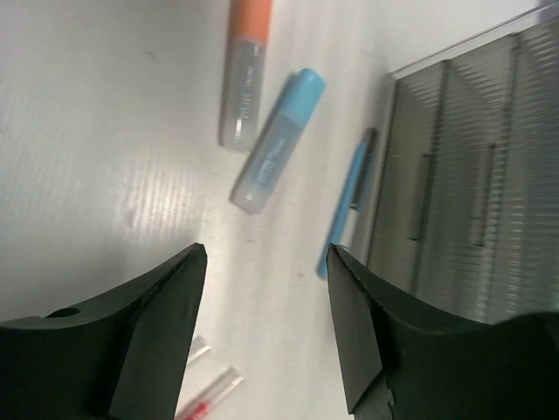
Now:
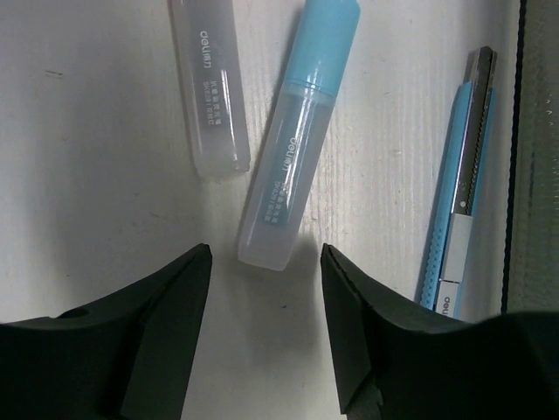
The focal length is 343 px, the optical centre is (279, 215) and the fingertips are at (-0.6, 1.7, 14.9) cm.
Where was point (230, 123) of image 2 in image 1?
[251, 120]
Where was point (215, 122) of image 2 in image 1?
[244, 117]
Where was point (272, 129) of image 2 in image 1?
[270, 133]
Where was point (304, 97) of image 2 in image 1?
[290, 120]
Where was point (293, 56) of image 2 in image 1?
[289, 98]
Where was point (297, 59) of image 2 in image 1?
[291, 100]
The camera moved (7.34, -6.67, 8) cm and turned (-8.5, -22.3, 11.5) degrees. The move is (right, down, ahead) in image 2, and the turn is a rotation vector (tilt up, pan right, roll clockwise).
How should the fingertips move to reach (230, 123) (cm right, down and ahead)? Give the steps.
Match in image 1: (251, 120)
Lens distortion: small
Without the rotation = (251, 120) rotated by (8.5, 22.3, -11.5) degrees = (363, 52)
Parallax in x = 363 − 230 = 133 px
Pixels from centre = 363 − 279 = 84 px
Depth = (focal length × move right − pixels from centre × move ahead) ÷ parallax = (343 × 7.34 − 84 × 8) ÷ 133 = (2517.62 − 672) ÷ 133 = 1845.62 ÷ 133 = 13.9 cm
Right of the camera = (x − centre x) × depth ÷ focal length = (230 − 279) × 13.9 ÷ 343 = -2.0 cm
Down from the camera = (y − centre y) × depth ÷ focal length = (123 − 215) × 13.9 ÷ 343 = -3.7 cm
From the fingertips = (right, down, depth) − fingertips = (-2.0, -3.7, 13.9) − (-0.6, 1.7, 14.9) = (-1.4, -5.4, -1.0) cm
Would the fingertips close on that exact spot? no
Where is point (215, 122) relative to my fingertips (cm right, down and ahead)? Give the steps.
Match in image 1: (244, 117)
Lens distortion: small
Without the rotation = (244, 117) rotated by (8.5, 22.3, -11.5) degrees = (355, 51)
Parallax in x = 355 − 215 = 140 px
Pixels from centre = 355 − 279 = 76 px
Depth = (focal length × move right − pixels from centre × move ahead) ÷ parallax = (343 × 7.34 − 76 × 8) ÷ 140 = (2517.62 − 608) ÷ 140 = 1909.62 ÷ 140 = 13.6 cm
Right of the camera = (x − centre x) × depth ÷ focal length = (215 − 279) × 13.6 ÷ 343 = -2.5 cm
Down from the camera = (y − centre y) × depth ÷ focal length = (122 − 215) × 13.6 ÷ 343 = -3.7 cm
From the fingertips = (right, down, depth) − fingertips = (-2.5, -3.7, 13.6) − (-0.6, 1.7, 14.9) = (-1.9, -5.4, -1.3) cm
Would the fingertips close on that exact spot? no
